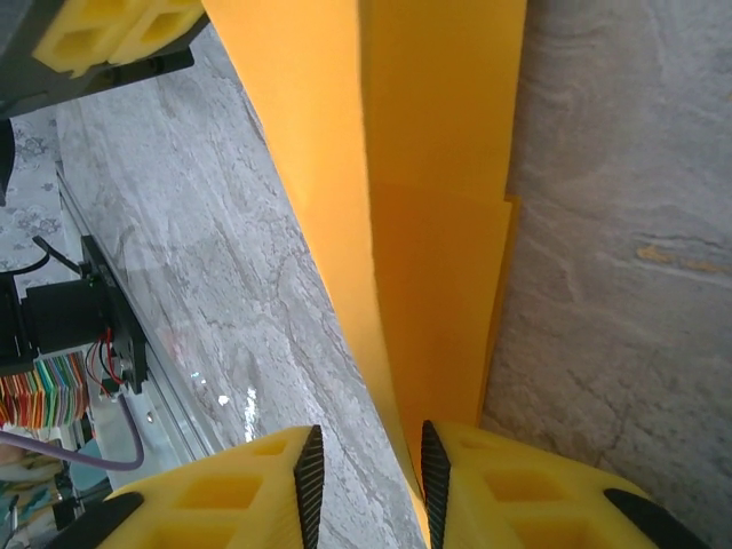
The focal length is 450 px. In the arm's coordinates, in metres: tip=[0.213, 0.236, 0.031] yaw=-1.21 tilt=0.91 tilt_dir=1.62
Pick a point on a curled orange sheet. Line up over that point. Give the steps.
Curled orange sheet: at (382, 97)
Where the gripper would land: (397, 432)
Offset right in the image ≈ 0.013 m, after correcting for the viewing angle (in raw pixels, the point is left of the landing spot)
Offset up in the image ≈ 0.066 m
Image right, in the arm's axes = (cos(yaw), sin(yaw)) = (cos(-1.21), sin(-1.21)) = (0.353, -0.936)
Image up, in the arm's axes = (-sin(yaw), cos(yaw)) = (0.936, 0.353)
Move = offset right × image right + offset up × image up = 0.013 × (0.353, -0.936) + 0.066 × (0.936, 0.353) = (0.066, 0.011) m
Target = tip + move = (0.213, 0.236) + (0.066, 0.011) = (0.279, 0.247) m
Length of the move = √(0.066² + 0.011²) = 0.067 m
Lined up already (within 0.02 m)? 0.067 ≥ 0.02, so no
